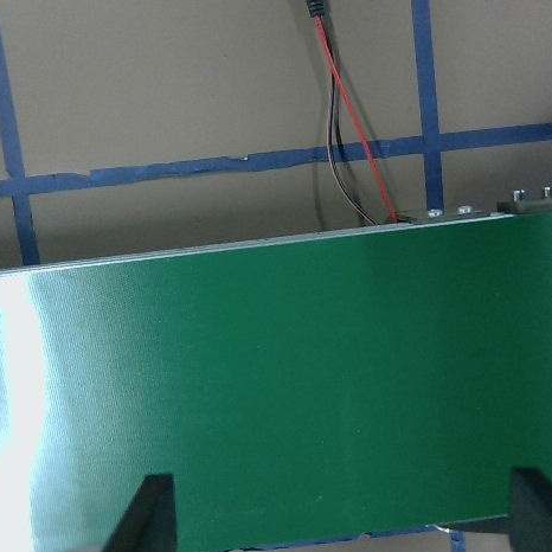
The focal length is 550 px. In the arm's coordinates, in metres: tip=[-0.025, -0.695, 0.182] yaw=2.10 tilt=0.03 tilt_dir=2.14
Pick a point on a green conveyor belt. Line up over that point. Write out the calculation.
Green conveyor belt: at (331, 385)
Where the gripper would land: (317, 388)
Error right in the image ≈ 0.006 m
Error up in the image ≈ 0.001 m
Image right, in the arm's axes = (cos(yaw), sin(yaw)) = (cos(2.10), sin(2.10)) = (-0.505, 0.863)
Image up, in the arm's axes = (-sin(yaw), cos(yaw)) = (-0.863, -0.505)
Move = error right × image right + error up × image up = 0.006 × (-0.505, 0.863) + 0.001 × (-0.863, -0.505) = (-0.004, 0.005) m
Goal = tip + move = (-0.025, -0.695) + (-0.004, 0.005) = (-0.029, -0.690) m
Distance to move = √((-0.004)² + 0.005²) = 0.006 m
Already lined up (within 0.02 m)? 0.006 < 0.02, so yes
